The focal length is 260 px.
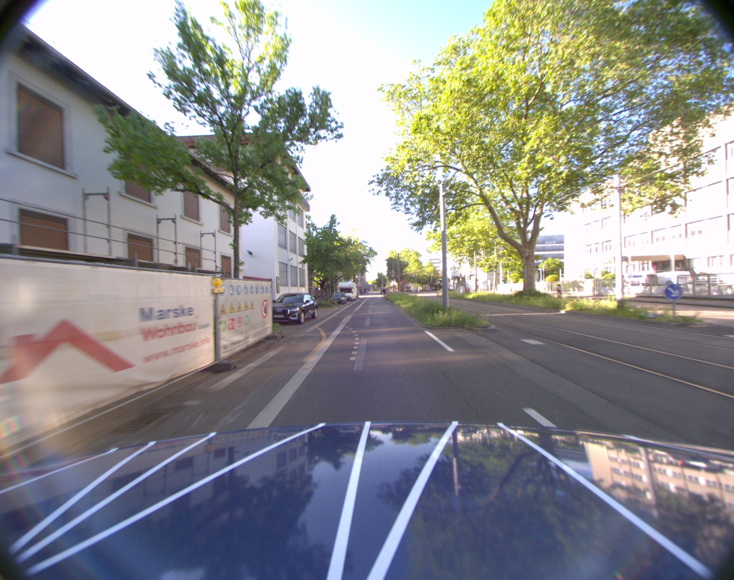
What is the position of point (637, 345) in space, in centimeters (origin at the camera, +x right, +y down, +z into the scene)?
(712, 138, 681)

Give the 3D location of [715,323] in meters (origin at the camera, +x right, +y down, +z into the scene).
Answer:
(13.17, 1.15, 9.78)

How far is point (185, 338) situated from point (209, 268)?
36.5 ft

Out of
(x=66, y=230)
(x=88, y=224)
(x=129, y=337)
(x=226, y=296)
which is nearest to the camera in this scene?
(x=129, y=337)

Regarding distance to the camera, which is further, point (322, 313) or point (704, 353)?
point (322, 313)

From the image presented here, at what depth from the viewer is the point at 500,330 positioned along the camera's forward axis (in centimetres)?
959

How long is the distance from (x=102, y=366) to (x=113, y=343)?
28 centimetres

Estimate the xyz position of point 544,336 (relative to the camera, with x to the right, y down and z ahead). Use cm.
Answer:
(565, 140, 828)

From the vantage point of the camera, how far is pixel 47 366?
2.63m

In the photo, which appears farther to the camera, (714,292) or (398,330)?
(714,292)

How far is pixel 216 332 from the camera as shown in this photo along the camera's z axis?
17.9ft

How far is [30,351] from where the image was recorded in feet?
8.22

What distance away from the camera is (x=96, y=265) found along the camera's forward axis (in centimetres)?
758

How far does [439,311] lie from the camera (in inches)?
466

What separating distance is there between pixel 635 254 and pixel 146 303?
2620 inches

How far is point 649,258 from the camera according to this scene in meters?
38.9

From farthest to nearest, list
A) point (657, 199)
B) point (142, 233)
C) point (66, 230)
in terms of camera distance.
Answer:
point (657, 199)
point (142, 233)
point (66, 230)

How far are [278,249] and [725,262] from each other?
56359mm

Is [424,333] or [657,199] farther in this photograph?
[657,199]

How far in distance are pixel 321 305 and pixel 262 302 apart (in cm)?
1581

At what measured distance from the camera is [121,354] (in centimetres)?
337

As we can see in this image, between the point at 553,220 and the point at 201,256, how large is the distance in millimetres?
21853

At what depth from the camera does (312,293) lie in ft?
122
